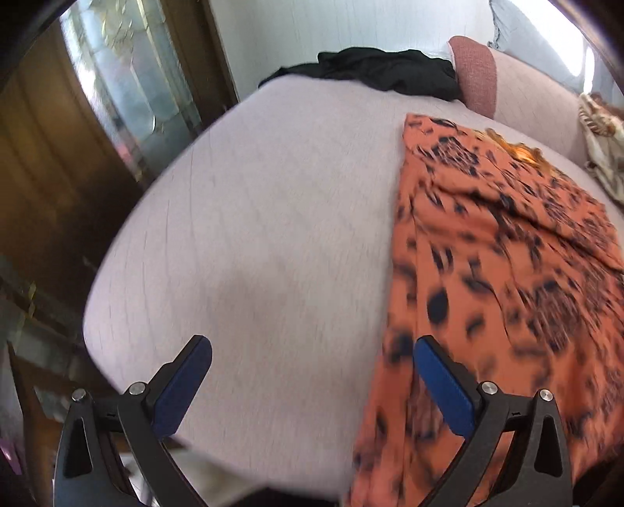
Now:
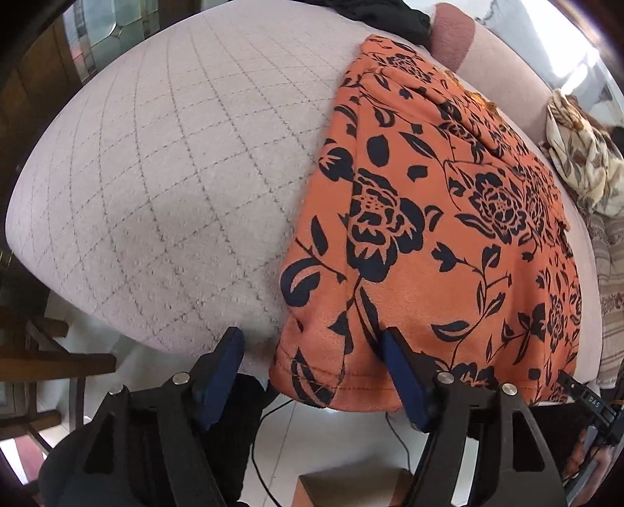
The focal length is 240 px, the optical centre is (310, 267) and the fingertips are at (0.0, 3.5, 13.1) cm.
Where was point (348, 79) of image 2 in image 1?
[401, 208]
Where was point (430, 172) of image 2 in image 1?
[488, 320]
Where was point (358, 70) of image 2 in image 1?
[408, 187]
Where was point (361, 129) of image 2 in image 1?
[421, 286]
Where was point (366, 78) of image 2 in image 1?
[418, 199]
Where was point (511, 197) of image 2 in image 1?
[568, 298]
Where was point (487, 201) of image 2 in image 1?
[544, 314]
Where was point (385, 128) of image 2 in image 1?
[444, 277]
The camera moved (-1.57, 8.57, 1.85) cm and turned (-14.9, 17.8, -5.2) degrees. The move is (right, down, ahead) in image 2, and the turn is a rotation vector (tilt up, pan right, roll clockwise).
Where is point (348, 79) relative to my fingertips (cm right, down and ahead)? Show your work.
In image 1: (401, 208)
Lens distortion: too large to triangulate
Estimated depth: about 16.8 cm
Right of the camera: about 3.5 cm
Down from the camera: about -17.2 cm
Offset = (right, down, depth) - fingertips = (3.5, -17.2, 16.8) - (0.0, 3.5, 13.1) = (3.5, -20.7, 3.7) cm
Would closing now pinch that exact spot? no
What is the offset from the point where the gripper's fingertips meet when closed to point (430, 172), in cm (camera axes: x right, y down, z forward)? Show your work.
In image 1: (488, 320)
Lens distortion: too large to triangulate
Estimated depth: about 15.6 cm
Right of the camera: about 9.1 cm
Down from the camera: about -7.3 cm
Offset = (right, down, depth) - fingertips = (9.1, -7.3, 15.6) - (0.0, 3.5, 13.1) = (9.1, -10.8, 2.5) cm
Would closing now pinch that exact spot? no
